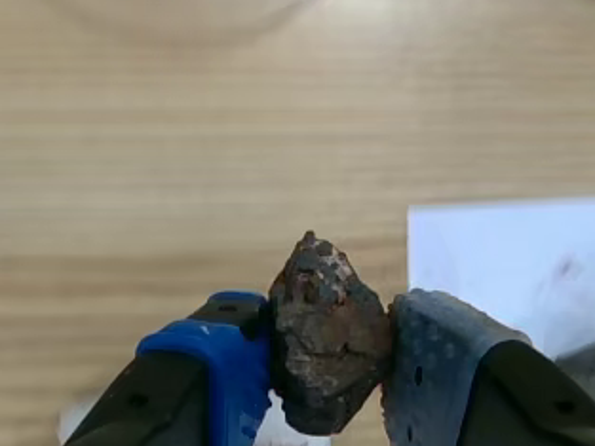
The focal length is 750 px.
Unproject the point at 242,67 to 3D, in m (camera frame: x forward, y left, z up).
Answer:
(0.178, 0.013, 0.035)

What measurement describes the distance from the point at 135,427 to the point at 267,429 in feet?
0.255

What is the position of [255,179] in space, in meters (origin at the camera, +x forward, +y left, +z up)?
(0.179, 0.010, 0.010)

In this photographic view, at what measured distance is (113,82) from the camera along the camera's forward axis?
173 millimetres

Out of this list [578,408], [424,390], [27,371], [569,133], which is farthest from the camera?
[569,133]

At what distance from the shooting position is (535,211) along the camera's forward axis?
193 millimetres

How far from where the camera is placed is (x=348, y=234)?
0.602 feet

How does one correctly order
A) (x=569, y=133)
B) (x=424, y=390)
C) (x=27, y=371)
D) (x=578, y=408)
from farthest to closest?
(x=569, y=133), (x=27, y=371), (x=424, y=390), (x=578, y=408)

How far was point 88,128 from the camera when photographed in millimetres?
172

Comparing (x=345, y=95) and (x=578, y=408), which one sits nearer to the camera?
(x=578, y=408)

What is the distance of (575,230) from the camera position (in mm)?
195

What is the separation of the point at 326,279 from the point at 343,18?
7.3cm

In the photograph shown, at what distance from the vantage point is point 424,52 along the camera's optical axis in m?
0.187

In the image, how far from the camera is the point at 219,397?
117 millimetres

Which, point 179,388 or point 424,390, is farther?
point 424,390

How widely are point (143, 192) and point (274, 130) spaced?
3.4cm

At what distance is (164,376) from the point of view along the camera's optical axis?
11.0 centimetres

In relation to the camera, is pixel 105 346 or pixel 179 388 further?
pixel 105 346

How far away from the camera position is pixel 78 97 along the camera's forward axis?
17.1cm

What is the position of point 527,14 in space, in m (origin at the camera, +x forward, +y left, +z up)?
(0.192, -0.055, 0.050)

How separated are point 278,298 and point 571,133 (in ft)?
0.315

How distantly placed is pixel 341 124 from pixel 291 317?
2.43 inches

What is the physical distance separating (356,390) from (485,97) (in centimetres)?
8.7
